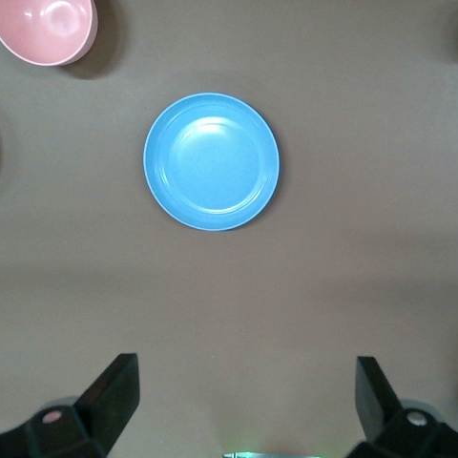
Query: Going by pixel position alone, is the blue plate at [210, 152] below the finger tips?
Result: No.
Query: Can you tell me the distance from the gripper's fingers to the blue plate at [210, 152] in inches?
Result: About 17.1 in.
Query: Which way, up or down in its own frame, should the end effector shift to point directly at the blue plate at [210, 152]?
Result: Up.
